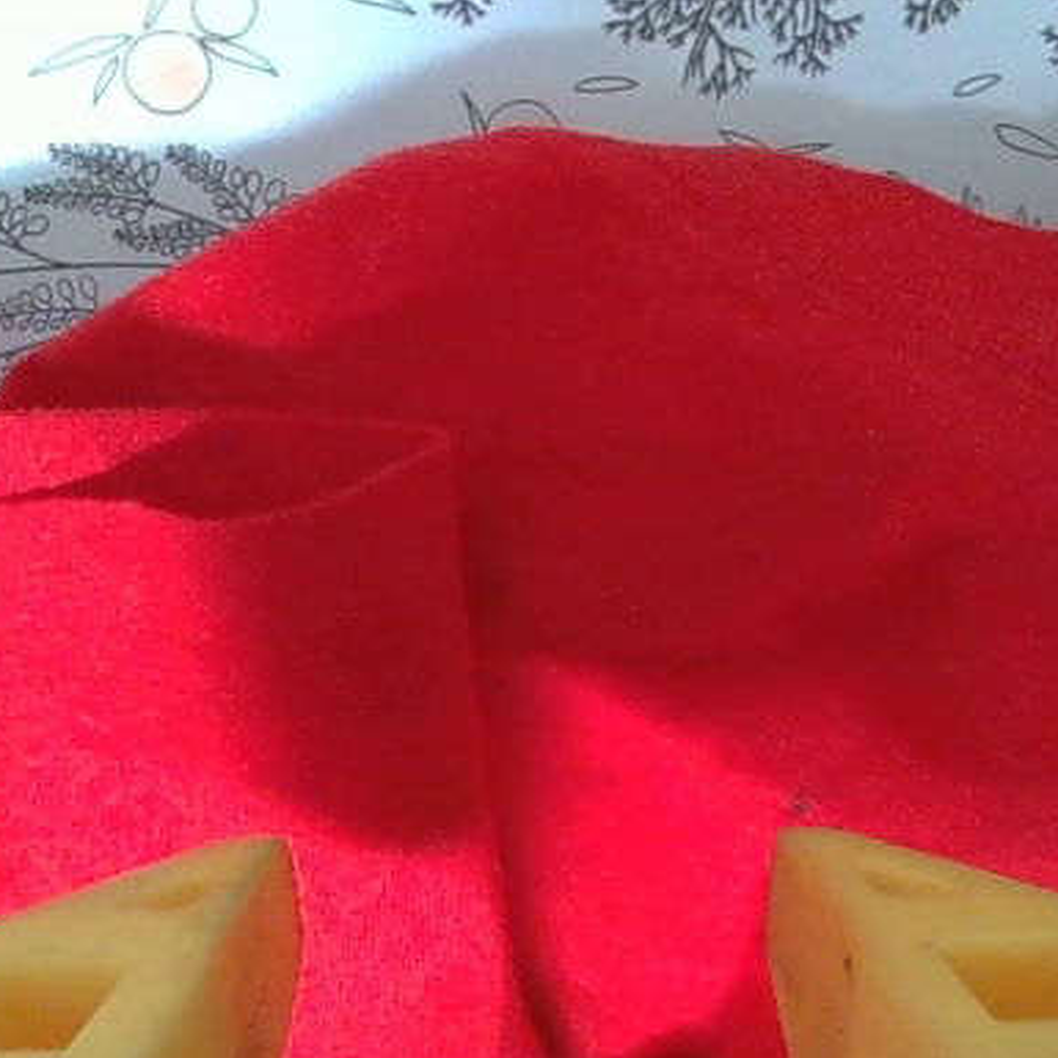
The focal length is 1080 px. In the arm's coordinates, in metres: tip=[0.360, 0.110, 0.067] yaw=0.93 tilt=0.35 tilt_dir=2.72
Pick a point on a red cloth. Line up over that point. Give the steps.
Red cloth: pixel (563, 516)
Going straight down, the gripper lands at: (549, 775)
Error right in the image ≈ 0.002 m
Error up in the image ≈ 0.029 m
Image right, in the arm's axes = (cos(yaw), sin(yaw)) = (cos(0.93), sin(0.93)) = (0.598, 0.802)
Image up, in the arm's axes = (-sin(yaw), cos(yaw)) = (-0.802, 0.598)
Move = error right · image right + error up · image up = 0.002 · (0.598, 0.802) + 0.029 · (-0.802, 0.598) = (-0.022, 0.019) m
Target = tip + move = (0.360, 0.110) + (-0.022, 0.019) = (0.338, 0.129) m
Distance to move = √((-0.022)² + 0.019²) = 0.029 m
Lined up to begin with (within 0.02 m)? 0.029 ≥ 0.02, so no
